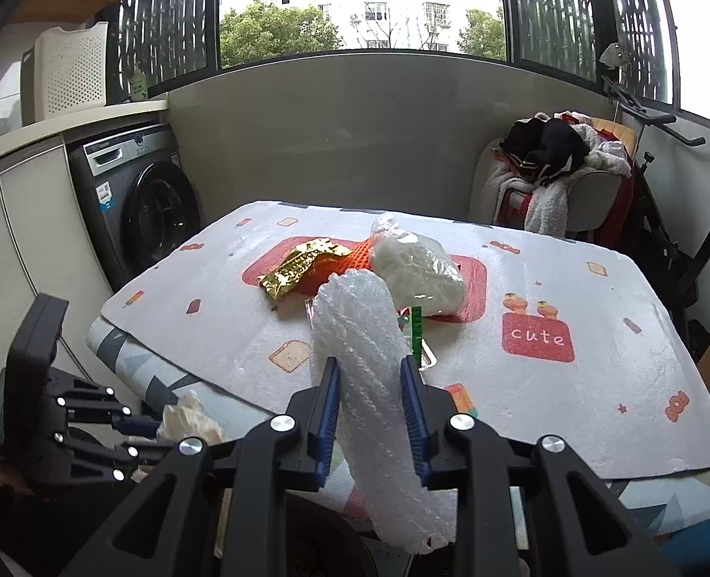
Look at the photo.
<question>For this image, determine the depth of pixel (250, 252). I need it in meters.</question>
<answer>0.550m.</answer>
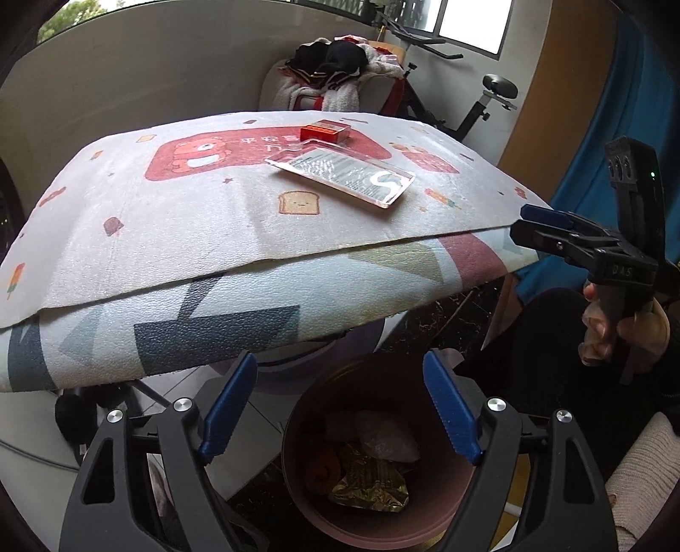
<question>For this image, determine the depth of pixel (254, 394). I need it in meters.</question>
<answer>0.576m.</answer>
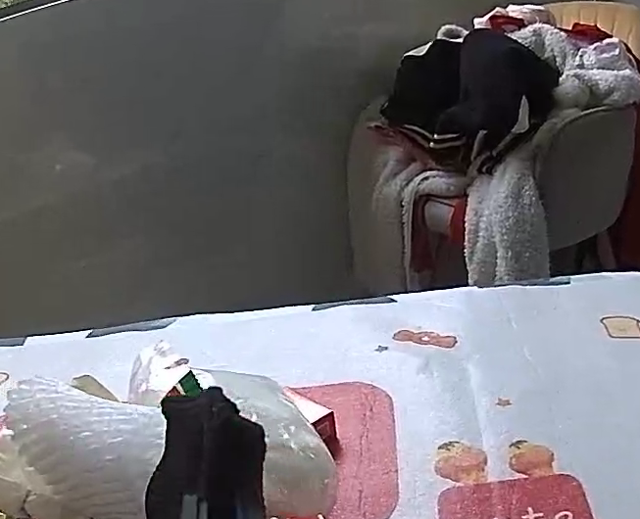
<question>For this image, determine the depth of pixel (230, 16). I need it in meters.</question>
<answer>1.222m.</answer>
